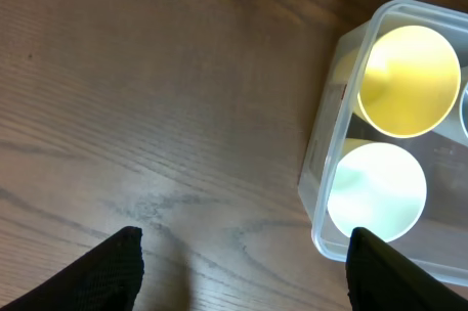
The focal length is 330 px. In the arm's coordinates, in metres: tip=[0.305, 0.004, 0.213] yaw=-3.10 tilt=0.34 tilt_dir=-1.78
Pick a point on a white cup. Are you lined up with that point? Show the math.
White cup: at (377, 197)
Going straight down, the gripper lands at: (218, 132)
Gap right in the image ≈ 0.115 m
Gap up in the image ≈ -0.036 m
Image right, in the arm's axes = (cos(yaw), sin(yaw)) = (cos(-3.10), sin(-3.10)) = (-0.999, -0.042)
Image up, in the arm's axes = (-sin(yaw), cos(yaw)) = (0.042, -0.999)
Move = gap right × image right + gap up × image up = 0.115 × (-0.999, -0.042) + (-0.036) × (0.042, -0.999) = (-0.116, 0.031) m
New position = tip + move = (0.305, 0.004) + (-0.116, 0.031) = (0.189, 0.035) m
Length of the move = √((-0.116)² + 0.031²) = 0.120 m
Lined up (within 0.02 m)? 0.120 ≥ 0.02, so no
